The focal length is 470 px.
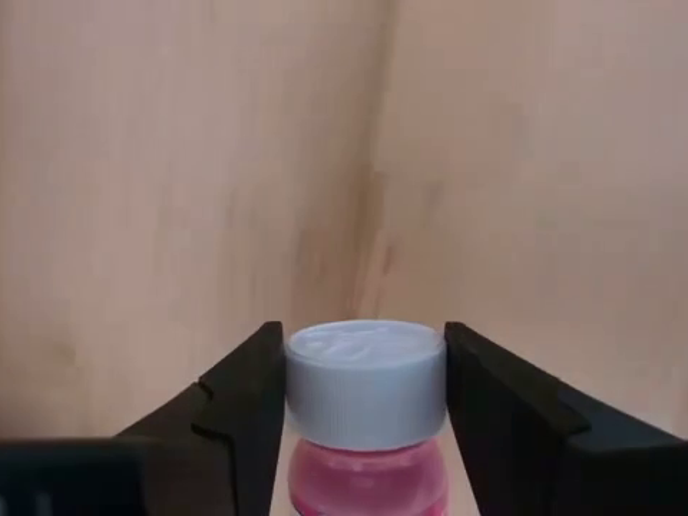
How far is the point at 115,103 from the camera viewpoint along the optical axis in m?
0.146

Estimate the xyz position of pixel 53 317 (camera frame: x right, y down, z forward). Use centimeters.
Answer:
(-10.1, 2.1, 15.7)

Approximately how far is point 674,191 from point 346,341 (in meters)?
0.112

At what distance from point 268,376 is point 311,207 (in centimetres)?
7.8

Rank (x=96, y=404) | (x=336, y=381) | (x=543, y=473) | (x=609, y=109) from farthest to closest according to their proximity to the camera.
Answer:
(x=96, y=404)
(x=609, y=109)
(x=336, y=381)
(x=543, y=473)

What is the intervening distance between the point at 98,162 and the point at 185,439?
12.4 cm

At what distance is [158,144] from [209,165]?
18 mm

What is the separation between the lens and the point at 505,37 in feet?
0.454

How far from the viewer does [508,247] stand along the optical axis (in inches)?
5.77

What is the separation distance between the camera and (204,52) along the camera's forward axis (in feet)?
0.468

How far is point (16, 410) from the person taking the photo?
0.532 ft

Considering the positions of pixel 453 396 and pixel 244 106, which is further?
pixel 244 106

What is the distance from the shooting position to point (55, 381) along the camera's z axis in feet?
0.525

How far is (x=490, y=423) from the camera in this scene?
3.18 inches

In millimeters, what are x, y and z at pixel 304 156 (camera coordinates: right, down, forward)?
(-12, -32, 146)

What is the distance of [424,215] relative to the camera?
0.147 m

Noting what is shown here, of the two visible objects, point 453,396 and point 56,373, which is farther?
point 56,373

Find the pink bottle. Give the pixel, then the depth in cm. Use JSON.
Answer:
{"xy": [360, 432], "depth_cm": 9.1}
